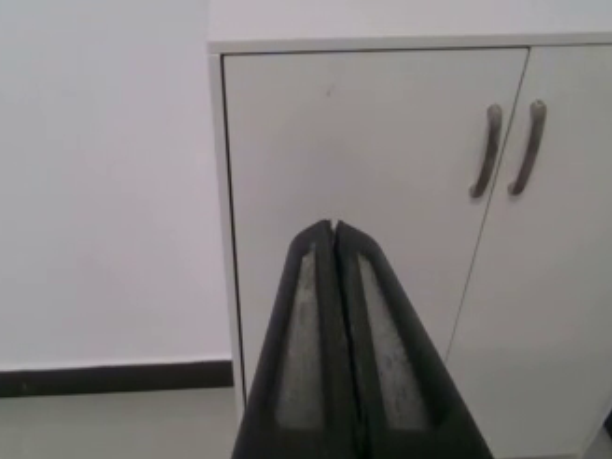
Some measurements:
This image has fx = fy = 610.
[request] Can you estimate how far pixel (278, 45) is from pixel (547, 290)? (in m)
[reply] 0.420m
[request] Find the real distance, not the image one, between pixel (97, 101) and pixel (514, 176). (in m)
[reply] 0.523m
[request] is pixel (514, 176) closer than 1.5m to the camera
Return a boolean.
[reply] True
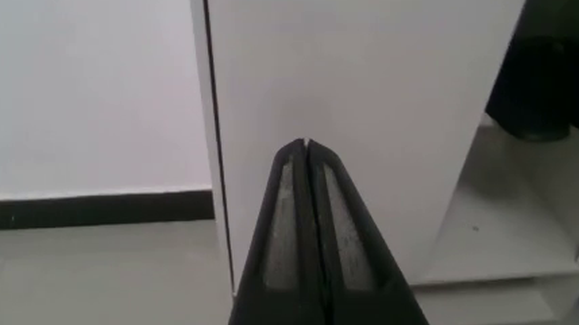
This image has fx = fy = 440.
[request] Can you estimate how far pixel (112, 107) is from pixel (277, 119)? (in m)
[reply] 0.398m
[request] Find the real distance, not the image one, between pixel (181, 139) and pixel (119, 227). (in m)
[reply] 0.232m
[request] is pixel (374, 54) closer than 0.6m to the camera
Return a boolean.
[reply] True
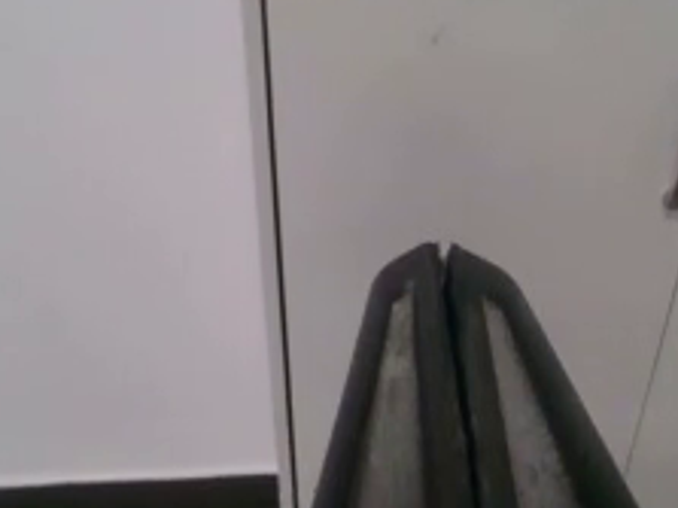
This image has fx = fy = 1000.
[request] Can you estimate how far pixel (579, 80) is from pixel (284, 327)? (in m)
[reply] 0.222m
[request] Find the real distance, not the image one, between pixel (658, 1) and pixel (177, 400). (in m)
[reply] 0.703m
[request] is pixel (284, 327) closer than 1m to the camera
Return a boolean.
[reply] True
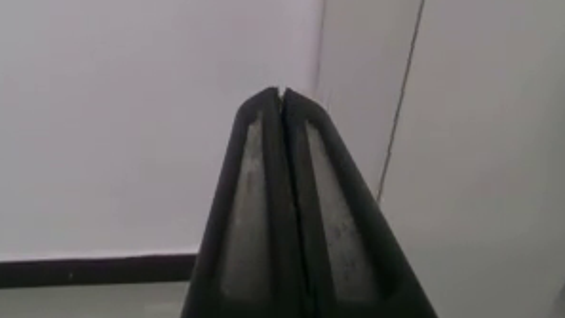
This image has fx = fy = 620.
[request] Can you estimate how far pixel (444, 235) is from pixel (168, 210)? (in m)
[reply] 0.497m
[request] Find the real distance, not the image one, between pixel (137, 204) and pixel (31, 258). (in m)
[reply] 0.231m
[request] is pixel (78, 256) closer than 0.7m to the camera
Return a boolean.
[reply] False
